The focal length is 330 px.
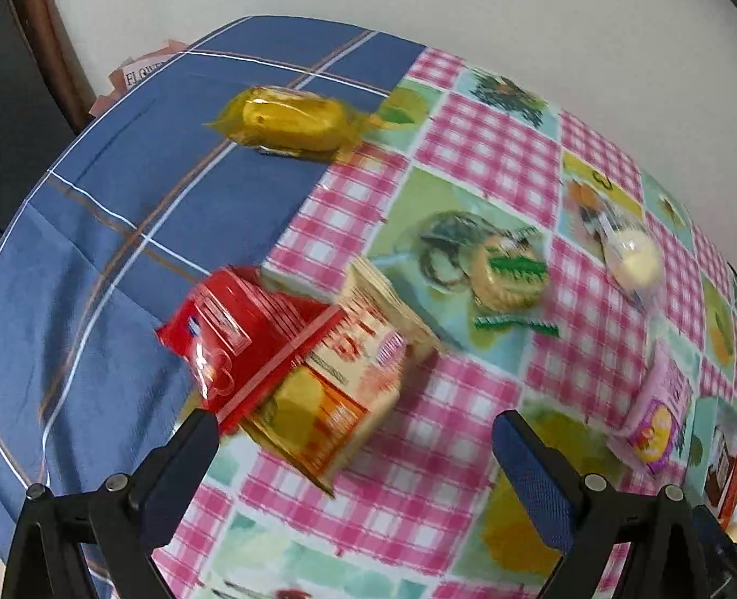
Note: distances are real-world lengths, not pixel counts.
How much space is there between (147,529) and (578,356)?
0.247m

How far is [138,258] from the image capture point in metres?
0.180

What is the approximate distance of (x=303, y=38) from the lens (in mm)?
307

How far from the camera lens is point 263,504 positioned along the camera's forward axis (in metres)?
0.140

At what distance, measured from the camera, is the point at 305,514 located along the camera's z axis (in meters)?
0.141

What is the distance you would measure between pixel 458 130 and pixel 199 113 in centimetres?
23.3

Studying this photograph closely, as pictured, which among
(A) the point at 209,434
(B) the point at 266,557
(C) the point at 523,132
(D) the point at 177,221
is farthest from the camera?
(C) the point at 523,132

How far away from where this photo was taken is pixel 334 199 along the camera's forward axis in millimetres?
213

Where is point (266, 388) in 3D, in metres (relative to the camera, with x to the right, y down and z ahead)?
(-0.043, 0.037, 0.130)

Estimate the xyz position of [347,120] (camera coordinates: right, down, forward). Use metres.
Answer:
(-0.013, -0.125, 0.206)

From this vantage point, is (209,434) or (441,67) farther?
(441,67)

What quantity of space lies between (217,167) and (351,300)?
15.7 centimetres

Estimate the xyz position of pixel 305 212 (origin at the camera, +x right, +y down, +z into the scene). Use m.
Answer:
(-0.040, -0.057, 0.207)

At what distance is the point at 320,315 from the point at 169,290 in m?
0.106

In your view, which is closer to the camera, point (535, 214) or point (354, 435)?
point (354, 435)

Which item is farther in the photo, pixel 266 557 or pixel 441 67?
pixel 441 67

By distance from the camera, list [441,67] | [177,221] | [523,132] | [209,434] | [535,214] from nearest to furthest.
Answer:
[209,434] → [177,221] → [535,214] → [523,132] → [441,67]

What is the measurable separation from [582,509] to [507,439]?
1.60 inches

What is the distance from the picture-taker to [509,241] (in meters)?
0.194

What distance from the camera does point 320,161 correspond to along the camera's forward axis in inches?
8.83

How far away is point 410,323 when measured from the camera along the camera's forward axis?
6.36 inches

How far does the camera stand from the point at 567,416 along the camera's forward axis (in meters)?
0.178

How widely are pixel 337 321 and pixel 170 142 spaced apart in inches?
8.82
